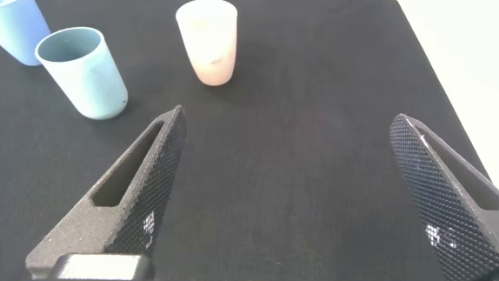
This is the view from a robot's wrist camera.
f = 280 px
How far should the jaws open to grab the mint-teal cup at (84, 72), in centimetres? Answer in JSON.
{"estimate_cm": 7.1}
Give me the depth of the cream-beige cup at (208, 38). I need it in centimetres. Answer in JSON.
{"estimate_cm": 35.7}
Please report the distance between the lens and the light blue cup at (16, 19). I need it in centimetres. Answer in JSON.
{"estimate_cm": 38.6}
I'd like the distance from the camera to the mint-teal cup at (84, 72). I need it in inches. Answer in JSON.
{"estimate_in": 12.5}
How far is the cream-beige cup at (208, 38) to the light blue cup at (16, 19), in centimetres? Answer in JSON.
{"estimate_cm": 27.5}
